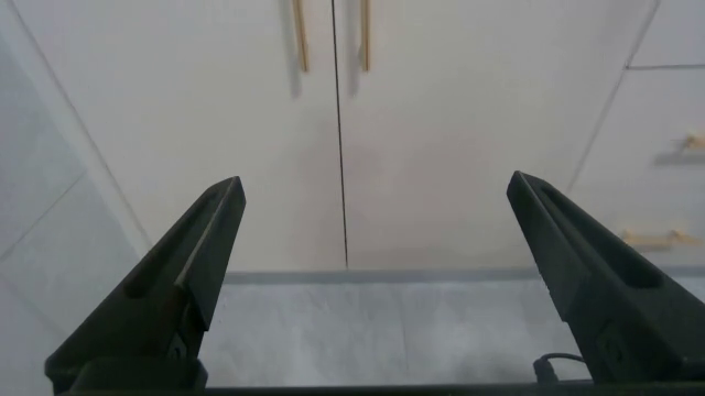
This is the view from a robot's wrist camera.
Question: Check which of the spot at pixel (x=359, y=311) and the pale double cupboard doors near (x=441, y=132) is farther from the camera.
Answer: The spot at pixel (x=359, y=311) sits farther back.

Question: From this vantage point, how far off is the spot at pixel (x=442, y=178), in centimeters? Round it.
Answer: Close to 64 cm.

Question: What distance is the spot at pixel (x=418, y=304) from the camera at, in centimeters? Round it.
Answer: About 88 cm from the camera.

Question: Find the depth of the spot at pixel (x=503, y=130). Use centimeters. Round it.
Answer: About 58 cm.

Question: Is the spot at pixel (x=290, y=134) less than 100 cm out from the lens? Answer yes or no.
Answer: Yes.

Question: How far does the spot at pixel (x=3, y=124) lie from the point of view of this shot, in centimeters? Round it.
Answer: About 47 cm.

